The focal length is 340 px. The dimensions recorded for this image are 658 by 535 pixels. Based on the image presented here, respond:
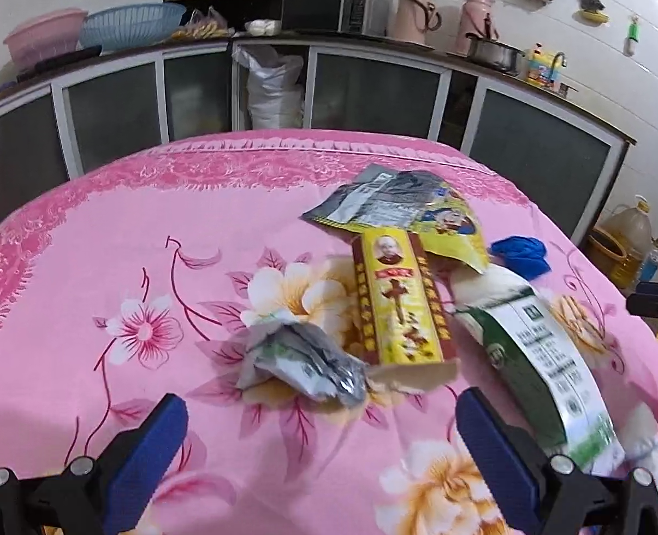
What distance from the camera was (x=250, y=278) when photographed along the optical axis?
0.851ft

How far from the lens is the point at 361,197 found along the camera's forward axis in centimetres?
36.2

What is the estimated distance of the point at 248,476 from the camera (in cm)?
14.3

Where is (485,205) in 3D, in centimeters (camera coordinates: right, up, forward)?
(22.3, 9.2, 44.1)

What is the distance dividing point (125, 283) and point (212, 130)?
1.624 meters

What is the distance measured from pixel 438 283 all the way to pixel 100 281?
0.965ft

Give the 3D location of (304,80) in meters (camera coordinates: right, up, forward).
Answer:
(-0.108, 0.889, 1.410)

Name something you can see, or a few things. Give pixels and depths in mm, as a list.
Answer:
- yellow-red box (398,306): 201 mm
- pink floral tablecloth (49,366): 165 mm

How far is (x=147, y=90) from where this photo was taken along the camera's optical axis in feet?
3.623

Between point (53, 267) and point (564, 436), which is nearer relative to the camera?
point (564, 436)

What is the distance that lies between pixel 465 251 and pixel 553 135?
3.723 ft

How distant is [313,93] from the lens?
138.7 centimetres

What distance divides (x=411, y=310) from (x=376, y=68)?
1329mm

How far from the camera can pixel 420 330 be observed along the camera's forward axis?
0.189 meters

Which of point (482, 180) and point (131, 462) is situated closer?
point (131, 462)

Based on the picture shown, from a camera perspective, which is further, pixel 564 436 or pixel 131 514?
pixel 564 436

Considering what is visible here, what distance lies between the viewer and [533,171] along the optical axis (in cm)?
111.2

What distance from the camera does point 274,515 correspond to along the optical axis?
5.06 inches
